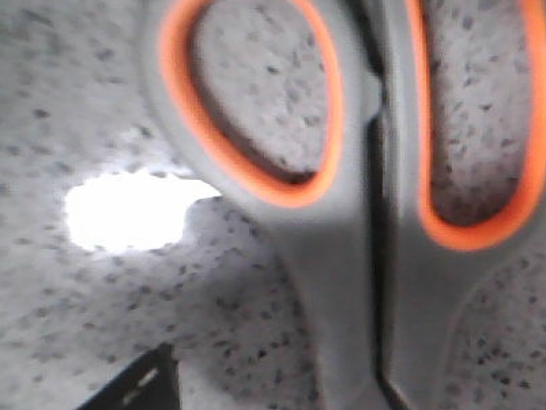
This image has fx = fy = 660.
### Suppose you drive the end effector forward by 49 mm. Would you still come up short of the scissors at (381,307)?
No

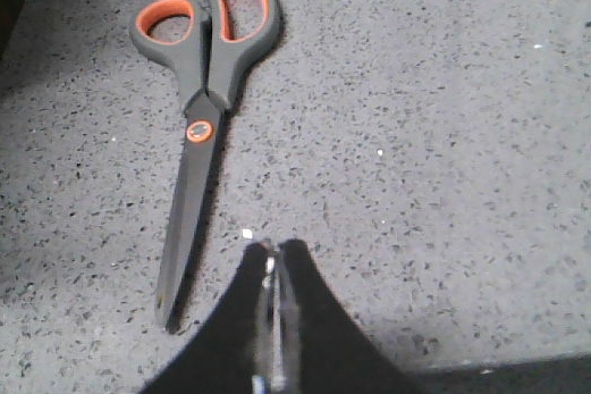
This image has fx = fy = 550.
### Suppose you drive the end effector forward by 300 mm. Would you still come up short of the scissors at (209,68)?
No

